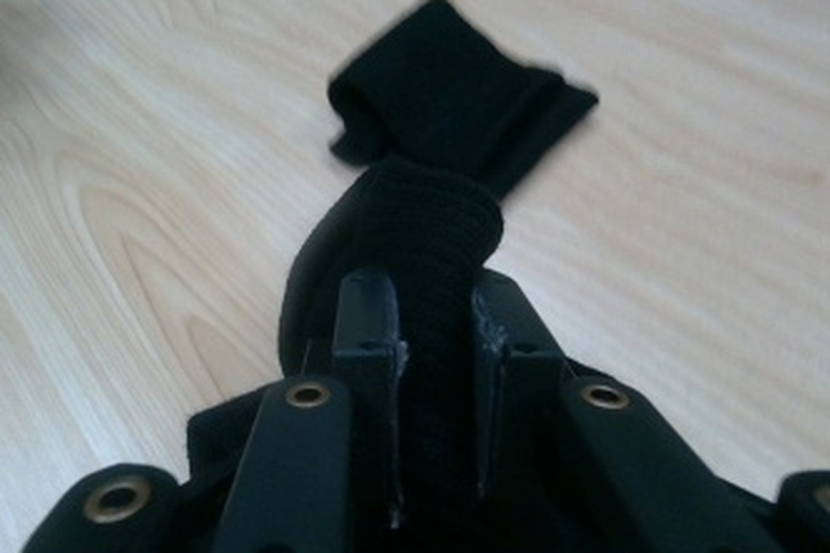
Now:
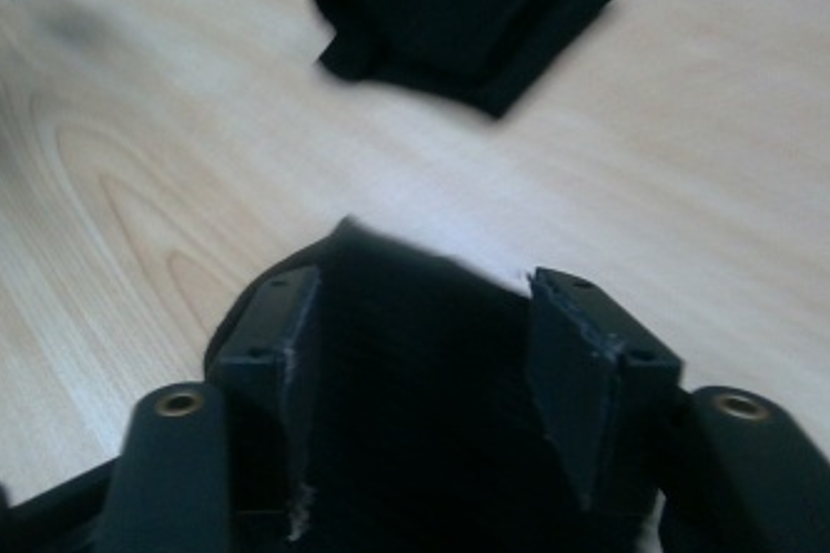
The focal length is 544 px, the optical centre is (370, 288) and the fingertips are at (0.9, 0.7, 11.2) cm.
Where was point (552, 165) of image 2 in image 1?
[535, 258]
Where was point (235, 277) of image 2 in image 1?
[251, 347]
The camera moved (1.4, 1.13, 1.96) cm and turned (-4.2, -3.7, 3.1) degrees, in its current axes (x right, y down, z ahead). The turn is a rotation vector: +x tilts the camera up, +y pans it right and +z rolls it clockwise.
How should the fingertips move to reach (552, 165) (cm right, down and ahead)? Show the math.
In image 1: (535, 258)
Lens distortion: small
Without the rotation = (535, 258) rotated by (4.2, 3.7, -3.1) degrees = (573, 207)
Parallax in y = 207 - 165 = 42 px
Pixels from centre = 207 - 288 = -81 px
Depth = (focal length * move down - pixels from centre * move ahead) / parallax = (544 * 1.13 - (-81) * 1.96) / 42 = (614.72 - (-158.76)) / 42 = 773.48 / 42 = 18.4 cm
Right of the camera = (x - centre x) * depth / focal length = (552 - 370) * 18.4 / 544 = 6.2 cm
Down from the camera = (y - centre y) * depth / focal length = (165 - 288) * 18.4 / 544 = -4.2 cm
From the fingertips = (right, down, depth) - fingertips = (6.2, -4.2, 18.4) - (0.9, 0.7, 11.2) = (5.3, -4.9, 7.2) cm
Between the fingers? no
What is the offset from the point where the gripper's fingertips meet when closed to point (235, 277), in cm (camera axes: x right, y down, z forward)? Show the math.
In image 1: (251, 347)
Lens distortion: small
Without the rotation = (251, 347) rotated by (4.2, 3.7, -3.1) degrees = (290, 312)
Parallax in x = 290 - 235 = 55 px
Pixels from centre = 290 - 370 = -80 px
Depth = (focal length * move right - pixels from centre * move ahead) / parallax = (544 * 1.4 - (-80) * 1.96) / 55 = (761.6 - (-156.8)) / 55 = 918.4 / 55 = 16.7 cm
Right of the camera = (x - centre x) * depth / focal length = (235 - 370) * 16.7 / 544 = -4.1 cm
Down from the camera = (y - centre y) * depth / focal length = (277 - 288) * 16.7 / 544 = -0.3 cm
From the fingertips = (right, down, depth) - fingertips = (-4.1, -0.3, 16.7) - (0.9, 0.7, 11.2) = (-5.0, -1.0, 5.5) cm
Between the fingers? no
